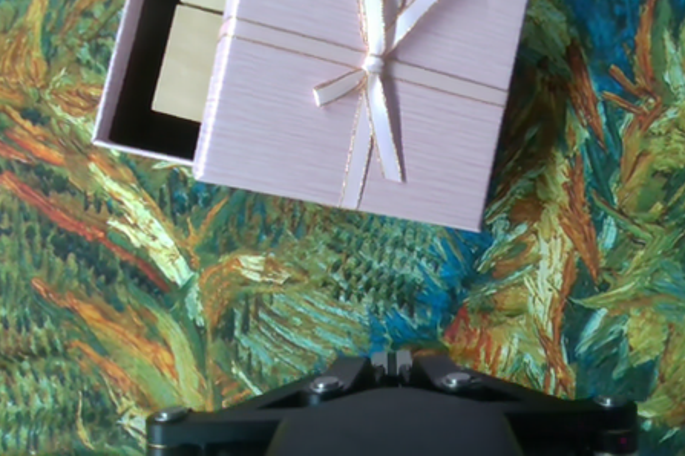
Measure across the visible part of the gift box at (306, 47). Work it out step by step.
Physical size ≈ 20.3 cm
Opposite edges: (125, 9), (506, 89)
Size in the image = √((506 − 125)² + (89 − 9)²) = 389 px
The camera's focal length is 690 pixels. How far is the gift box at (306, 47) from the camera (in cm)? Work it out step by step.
Distance = focal length × physical size / size in the image = 690 × 20.3 / 389 = 36.0 cm
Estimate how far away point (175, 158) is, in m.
0.357
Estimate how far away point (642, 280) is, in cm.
42.4
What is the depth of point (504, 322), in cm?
42.2
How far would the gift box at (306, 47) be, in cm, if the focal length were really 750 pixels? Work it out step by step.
Distance = focal length × physical size / size in the image = 750 × 20.3 / 389 = 39.1 cm
